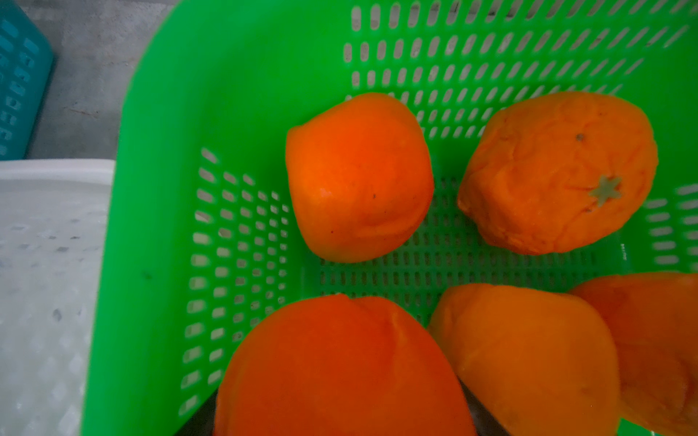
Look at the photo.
gripper opening for the orange at pixel (357, 153):
6.2 centimeters.
